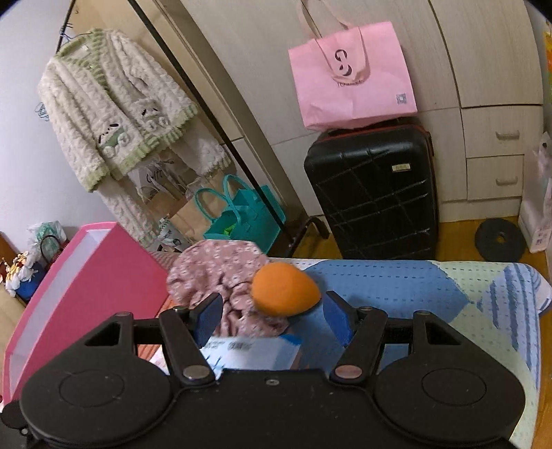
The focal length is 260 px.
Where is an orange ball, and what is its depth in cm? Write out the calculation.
Pixel: (282, 290)
Edges: (254, 302), (309, 277)
Size in pixels = √((309 - 254)² + (302 - 277)²) = 60 px
True size ≈ 4.4 cm
Depth = focal length × true size / size in pixels = 260 × 4.4 / 60 = 19.1 cm
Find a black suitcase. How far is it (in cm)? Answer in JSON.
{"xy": [372, 180], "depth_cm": 62.6}
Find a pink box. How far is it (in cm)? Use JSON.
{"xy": [104, 275], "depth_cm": 23.0}
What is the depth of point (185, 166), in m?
1.30
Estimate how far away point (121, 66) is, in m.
0.73
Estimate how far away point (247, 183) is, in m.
1.31
